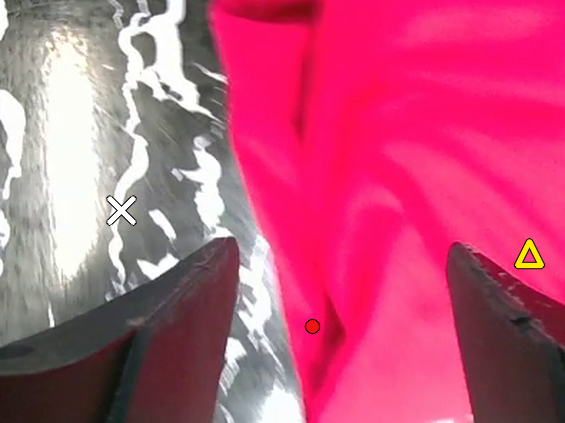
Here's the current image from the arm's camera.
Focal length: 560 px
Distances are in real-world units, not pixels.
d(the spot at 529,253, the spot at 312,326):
0.089 metres
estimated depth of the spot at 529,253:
0.207 metres
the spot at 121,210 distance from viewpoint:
0.227 metres
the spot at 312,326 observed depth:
0.222 metres
